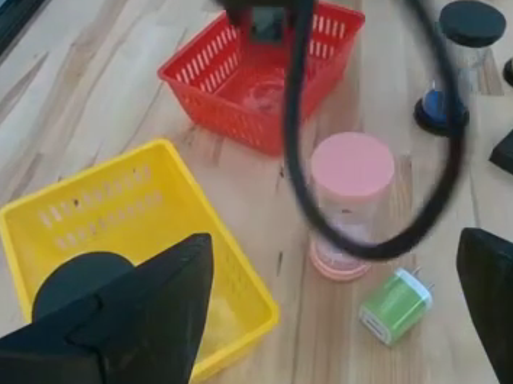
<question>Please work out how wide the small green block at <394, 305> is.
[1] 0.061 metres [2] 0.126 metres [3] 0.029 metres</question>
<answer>[3] 0.029 metres</answer>
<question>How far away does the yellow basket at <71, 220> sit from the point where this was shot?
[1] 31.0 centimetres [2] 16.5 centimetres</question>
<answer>[1] 31.0 centimetres</answer>
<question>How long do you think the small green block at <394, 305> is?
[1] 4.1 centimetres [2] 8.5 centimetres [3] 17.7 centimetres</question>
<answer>[1] 4.1 centimetres</answer>
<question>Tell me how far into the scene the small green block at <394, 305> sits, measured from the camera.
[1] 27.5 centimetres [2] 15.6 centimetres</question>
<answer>[1] 27.5 centimetres</answer>
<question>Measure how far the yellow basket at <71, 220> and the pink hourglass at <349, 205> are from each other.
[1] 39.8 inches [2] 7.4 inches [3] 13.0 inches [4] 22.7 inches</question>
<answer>[2] 7.4 inches</answer>
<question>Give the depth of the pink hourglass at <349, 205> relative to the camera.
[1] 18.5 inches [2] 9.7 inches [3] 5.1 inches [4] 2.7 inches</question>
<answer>[2] 9.7 inches</answer>
